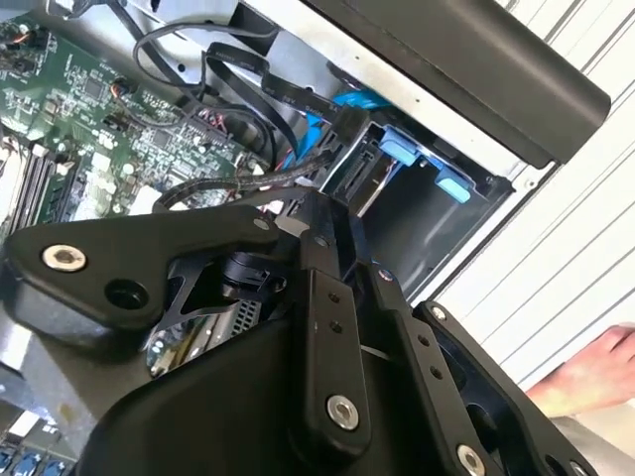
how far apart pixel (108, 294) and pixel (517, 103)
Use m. 0.152 meters
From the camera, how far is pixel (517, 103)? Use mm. 150 millimeters
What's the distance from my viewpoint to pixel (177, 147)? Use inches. 12.4 inches
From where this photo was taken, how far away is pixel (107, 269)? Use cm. 7.2 centimeters
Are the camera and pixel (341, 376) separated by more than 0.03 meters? Yep
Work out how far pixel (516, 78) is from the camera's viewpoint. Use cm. 14.6 centimeters
